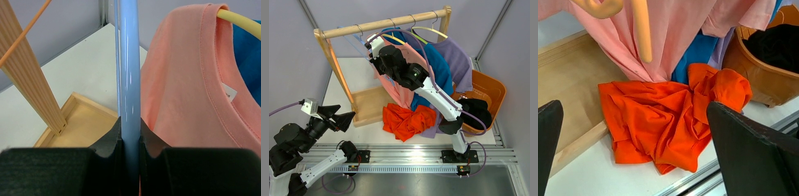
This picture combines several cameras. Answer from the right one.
Looking down the gripper's axis, how far ahead of the tips is the crumpled orange t-shirt near [670, 119]? A rough figure will do. -> approximately 0.17 m
Sideways, where's the crumpled orange t-shirt near [670, 119] compared to the fingertips? A rough figure will do. -> right 0.06 m
